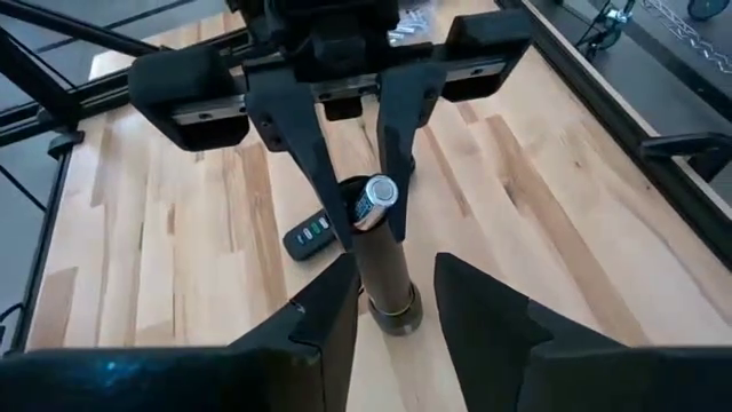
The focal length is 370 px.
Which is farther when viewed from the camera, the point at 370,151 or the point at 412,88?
the point at 370,151

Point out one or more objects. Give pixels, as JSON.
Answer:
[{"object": "battery", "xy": [372, 200]}]

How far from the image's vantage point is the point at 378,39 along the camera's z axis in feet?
0.57

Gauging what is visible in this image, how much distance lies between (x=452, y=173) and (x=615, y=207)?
17.0cm

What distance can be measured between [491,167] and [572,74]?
0.17 m

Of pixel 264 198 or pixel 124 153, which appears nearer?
pixel 264 198

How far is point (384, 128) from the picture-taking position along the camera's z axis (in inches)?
6.72

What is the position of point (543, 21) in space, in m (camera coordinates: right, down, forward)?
(0.254, -0.258, 0.515)

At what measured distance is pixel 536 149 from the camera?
0.43 metres

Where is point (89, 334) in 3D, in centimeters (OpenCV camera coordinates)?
(-31.0, 14.7, 41.6)

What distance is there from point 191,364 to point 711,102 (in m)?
1.80

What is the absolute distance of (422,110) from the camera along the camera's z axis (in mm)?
178

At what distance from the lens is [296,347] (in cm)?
5.6

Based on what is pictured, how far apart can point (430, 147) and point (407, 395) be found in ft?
0.92

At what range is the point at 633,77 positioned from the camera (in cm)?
140.6

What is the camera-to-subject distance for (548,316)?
2.65 inches

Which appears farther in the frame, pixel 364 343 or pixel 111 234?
pixel 111 234

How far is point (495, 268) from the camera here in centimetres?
36.8
